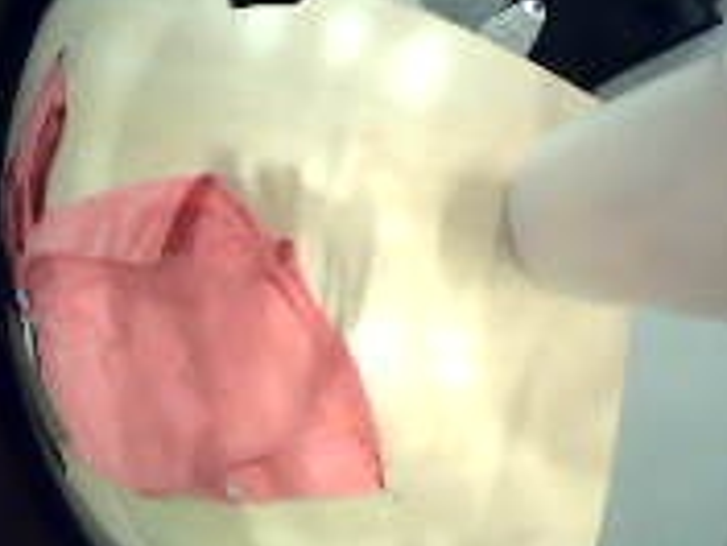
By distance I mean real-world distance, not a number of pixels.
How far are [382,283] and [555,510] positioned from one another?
0.315 meters

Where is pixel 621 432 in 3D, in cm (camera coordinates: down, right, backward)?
(51.1, 65.4, -63.8)

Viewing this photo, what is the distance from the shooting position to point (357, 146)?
0.239 m

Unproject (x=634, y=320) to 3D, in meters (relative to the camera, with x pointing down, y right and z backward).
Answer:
(0.161, 0.691, -0.615)

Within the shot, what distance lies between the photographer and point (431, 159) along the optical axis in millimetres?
242

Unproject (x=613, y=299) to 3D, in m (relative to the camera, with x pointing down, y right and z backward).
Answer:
(0.023, 0.155, -0.156)

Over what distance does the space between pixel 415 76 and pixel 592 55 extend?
3.427 feet

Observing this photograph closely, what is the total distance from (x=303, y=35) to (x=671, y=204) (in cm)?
28.9

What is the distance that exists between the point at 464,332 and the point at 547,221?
0.379 ft

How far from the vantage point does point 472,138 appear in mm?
242

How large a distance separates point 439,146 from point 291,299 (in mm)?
159

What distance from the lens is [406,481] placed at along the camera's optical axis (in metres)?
0.253

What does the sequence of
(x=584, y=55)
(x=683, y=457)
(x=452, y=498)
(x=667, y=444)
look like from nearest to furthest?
(x=452, y=498), (x=683, y=457), (x=667, y=444), (x=584, y=55)

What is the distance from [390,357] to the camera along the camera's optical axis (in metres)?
0.247

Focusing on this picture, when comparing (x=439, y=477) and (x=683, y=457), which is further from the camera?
(x=683, y=457)

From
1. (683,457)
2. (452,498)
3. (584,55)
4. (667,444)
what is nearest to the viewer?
(452,498)

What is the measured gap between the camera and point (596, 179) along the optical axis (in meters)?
0.129

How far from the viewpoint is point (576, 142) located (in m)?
0.149

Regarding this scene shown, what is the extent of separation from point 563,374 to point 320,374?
0.720 ft

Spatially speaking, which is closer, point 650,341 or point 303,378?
point 303,378

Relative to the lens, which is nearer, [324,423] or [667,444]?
[324,423]

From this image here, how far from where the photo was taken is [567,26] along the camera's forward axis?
657 millimetres

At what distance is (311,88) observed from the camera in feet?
0.769
